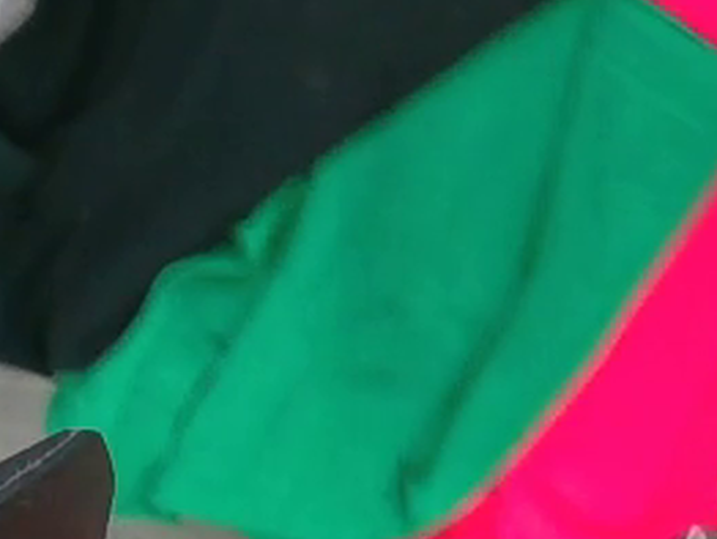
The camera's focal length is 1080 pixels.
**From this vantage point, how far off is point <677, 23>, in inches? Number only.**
11.4

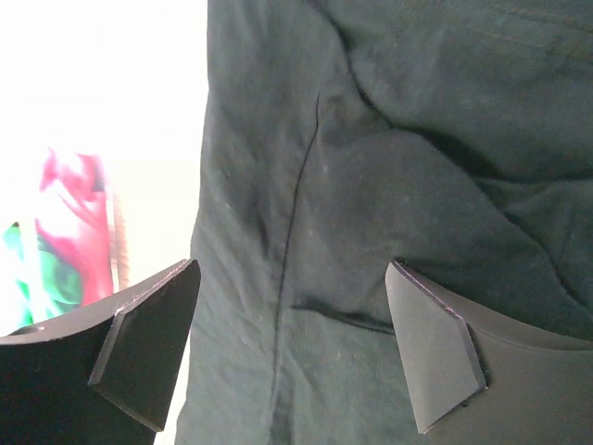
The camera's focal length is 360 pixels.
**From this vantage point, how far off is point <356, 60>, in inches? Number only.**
5.6

